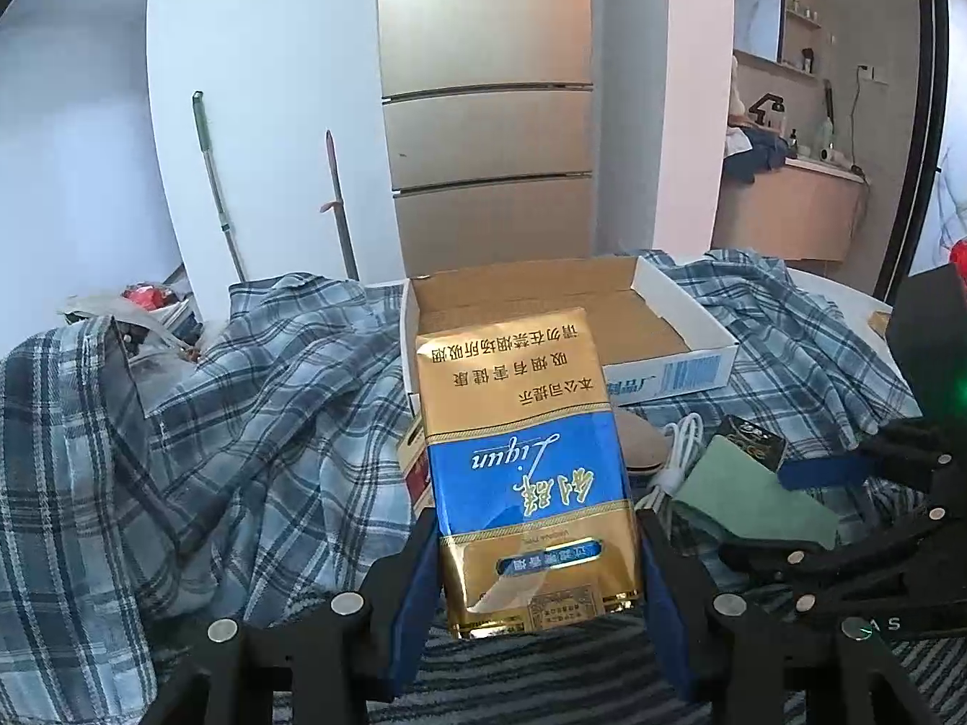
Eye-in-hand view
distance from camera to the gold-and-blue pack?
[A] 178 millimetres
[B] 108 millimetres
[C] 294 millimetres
[B] 108 millimetres
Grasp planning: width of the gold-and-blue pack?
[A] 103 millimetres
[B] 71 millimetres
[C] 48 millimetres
[C] 48 millimetres
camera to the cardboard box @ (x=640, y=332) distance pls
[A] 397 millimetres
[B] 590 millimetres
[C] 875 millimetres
[A] 397 millimetres
